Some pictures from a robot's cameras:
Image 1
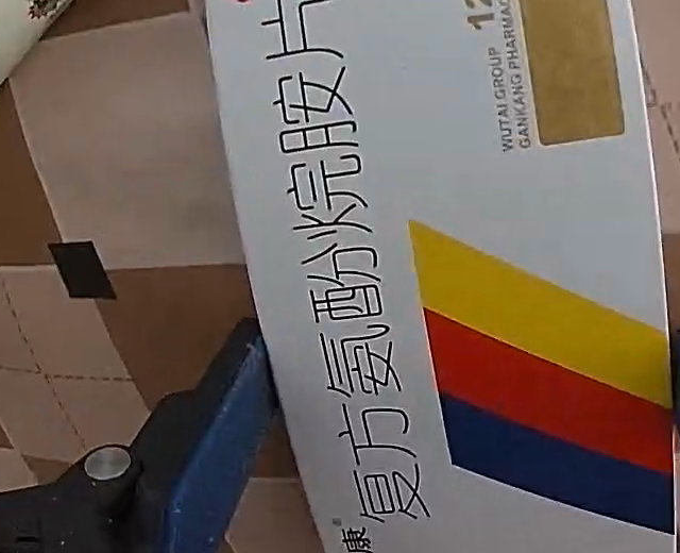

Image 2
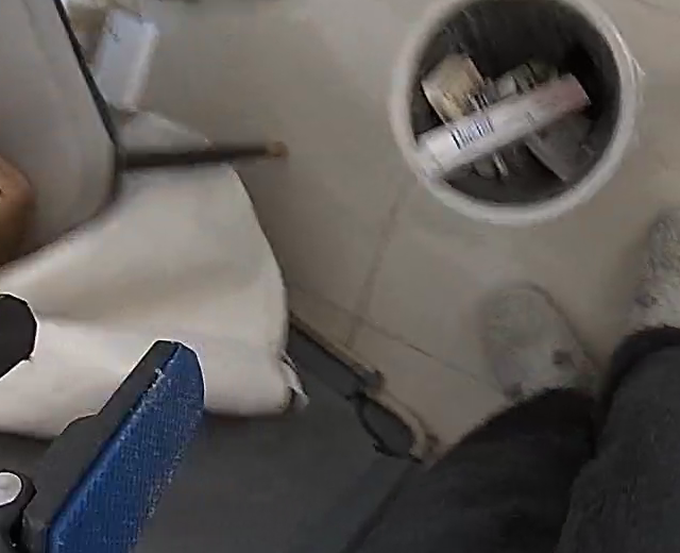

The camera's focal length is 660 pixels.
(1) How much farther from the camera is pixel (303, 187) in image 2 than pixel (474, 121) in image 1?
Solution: 93.5 cm
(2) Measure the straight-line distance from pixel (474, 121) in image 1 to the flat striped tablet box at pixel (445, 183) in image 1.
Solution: 1.3 cm
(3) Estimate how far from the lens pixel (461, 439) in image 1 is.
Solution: 13.8 cm
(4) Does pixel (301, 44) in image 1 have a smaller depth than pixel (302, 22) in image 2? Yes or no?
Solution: yes
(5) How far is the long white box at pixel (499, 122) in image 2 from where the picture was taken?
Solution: 65.3 cm
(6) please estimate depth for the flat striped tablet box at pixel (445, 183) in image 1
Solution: 12.3 cm
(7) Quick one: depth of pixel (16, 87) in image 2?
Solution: 69.4 cm
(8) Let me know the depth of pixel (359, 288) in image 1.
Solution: 13.2 cm
